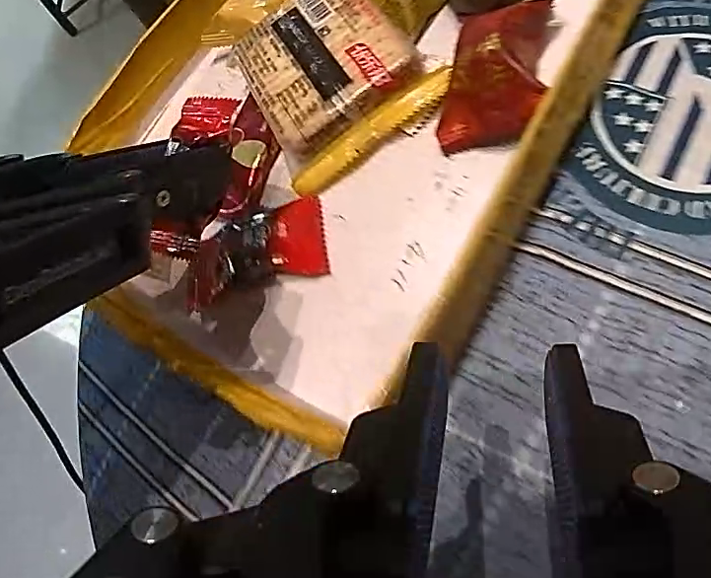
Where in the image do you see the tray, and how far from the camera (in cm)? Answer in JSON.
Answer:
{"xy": [581, 51], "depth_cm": 19.3}

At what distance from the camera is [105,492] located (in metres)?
0.251

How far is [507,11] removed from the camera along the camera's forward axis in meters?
0.224

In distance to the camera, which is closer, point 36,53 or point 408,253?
point 408,253

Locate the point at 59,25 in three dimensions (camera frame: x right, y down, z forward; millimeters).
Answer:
(-1382, -1079, 2294)

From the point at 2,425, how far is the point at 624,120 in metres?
1.769

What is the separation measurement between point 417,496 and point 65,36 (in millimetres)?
2697

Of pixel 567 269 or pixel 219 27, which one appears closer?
pixel 567 269

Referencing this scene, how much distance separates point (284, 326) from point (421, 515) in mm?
162

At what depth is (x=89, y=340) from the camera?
289mm

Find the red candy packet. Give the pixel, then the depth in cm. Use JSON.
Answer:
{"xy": [265, 244], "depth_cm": 24.6}

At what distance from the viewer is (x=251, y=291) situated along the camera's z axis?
25.3 cm

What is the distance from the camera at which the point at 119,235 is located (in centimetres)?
13.9

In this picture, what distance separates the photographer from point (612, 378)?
0.608 ft

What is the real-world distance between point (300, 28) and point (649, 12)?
16.3 centimetres

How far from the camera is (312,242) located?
0.802 ft

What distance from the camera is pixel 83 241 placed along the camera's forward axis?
13.0 cm

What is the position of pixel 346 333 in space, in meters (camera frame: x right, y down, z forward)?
(-0.004, 0.017, 0.228)

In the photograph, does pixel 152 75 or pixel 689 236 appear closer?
pixel 689 236
